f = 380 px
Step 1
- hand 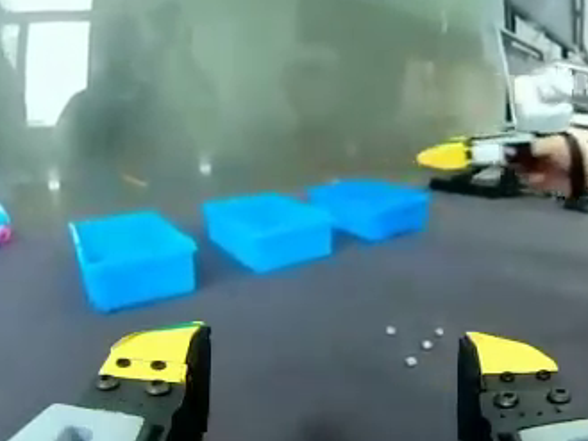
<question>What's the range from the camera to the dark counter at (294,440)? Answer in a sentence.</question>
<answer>Along the camera's viewing axis, the dark counter at (294,440) is 7.5 in out.</answer>
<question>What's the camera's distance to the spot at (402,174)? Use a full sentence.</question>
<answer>The distance from the camera to the spot at (402,174) comes out to 39.8 in.</answer>
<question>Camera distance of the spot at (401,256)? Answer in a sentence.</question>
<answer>Looking through the camera, the spot at (401,256) is about 18.1 in away.</answer>
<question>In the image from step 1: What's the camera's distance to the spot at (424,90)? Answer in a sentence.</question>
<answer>Looking through the camera, the spot at (424,90) is about 39.4 in away.</answer>
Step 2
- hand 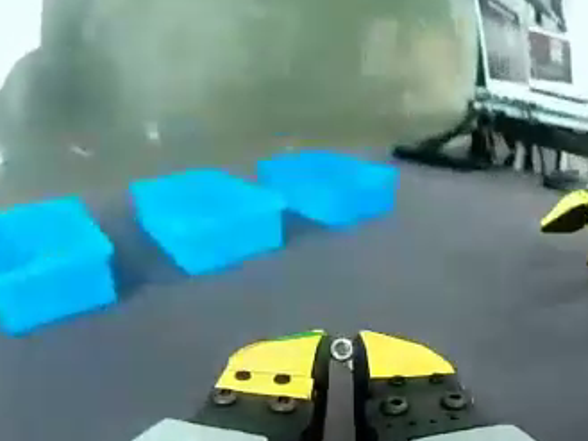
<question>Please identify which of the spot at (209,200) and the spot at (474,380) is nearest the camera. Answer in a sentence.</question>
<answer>From the camera's viewpoint, the closer of the spot at (209,200) and the spot at (474,380) is the spot at (474,380).</answer>
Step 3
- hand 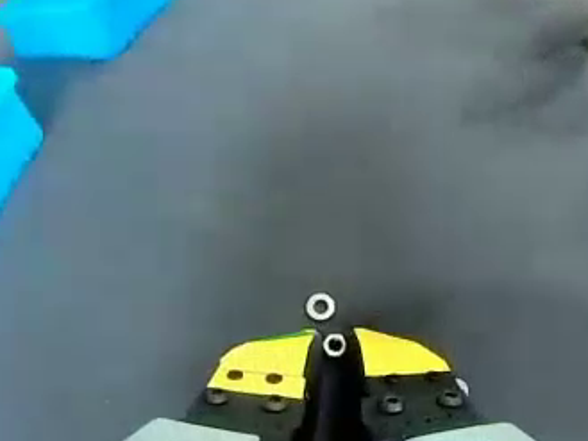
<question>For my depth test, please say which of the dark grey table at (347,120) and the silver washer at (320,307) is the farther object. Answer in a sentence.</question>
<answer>From the camera's viewpoint, the farther of the dark grey table at (347,120) and the silver washer at (320,307) is the dark grey table.</answer>
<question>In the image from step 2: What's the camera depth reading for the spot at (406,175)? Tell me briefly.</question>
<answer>The spot at (406,175) is at a depth of 25.8 in.</answer>
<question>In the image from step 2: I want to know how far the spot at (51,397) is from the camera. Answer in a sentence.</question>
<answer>The spot at (51,397) lies at roughly 7.3 in from the camera.</answer>
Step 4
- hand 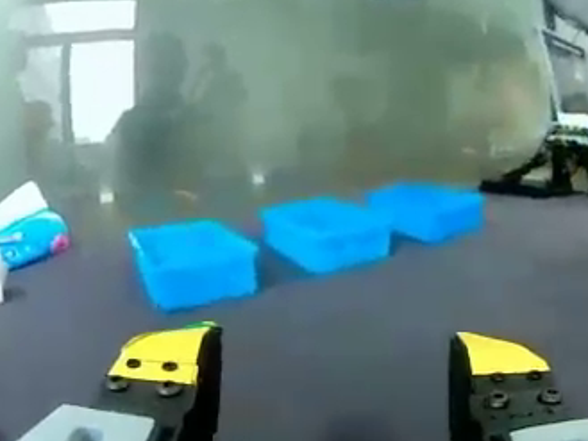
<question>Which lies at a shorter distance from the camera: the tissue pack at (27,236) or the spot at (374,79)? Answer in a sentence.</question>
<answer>Of the spot at (374,79) and the tissue pack at (27,236), the one nearer the lens is the tissue pack at (27,236).</answer>
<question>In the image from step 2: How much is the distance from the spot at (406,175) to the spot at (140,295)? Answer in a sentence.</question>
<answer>The real-world distance between the spot at (406,175) and the spot at (140,295) is approximately 19.8 in.</answer>
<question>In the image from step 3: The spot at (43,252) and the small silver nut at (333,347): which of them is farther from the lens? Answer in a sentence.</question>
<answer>Looking at the spot at (43,252) and the small silver nut at (333,347), the one further back is the spot at (43,252).</answer>
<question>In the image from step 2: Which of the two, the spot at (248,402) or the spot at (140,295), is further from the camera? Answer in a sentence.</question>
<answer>Measured from the camera, the farther of the spot at (248,402) and the spot at (140,295) is the spot at (140,295).</answer>
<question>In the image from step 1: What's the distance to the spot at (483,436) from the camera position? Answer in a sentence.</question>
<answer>From the lens, the spot at (483,436) is about 2.5 in away.</answer>
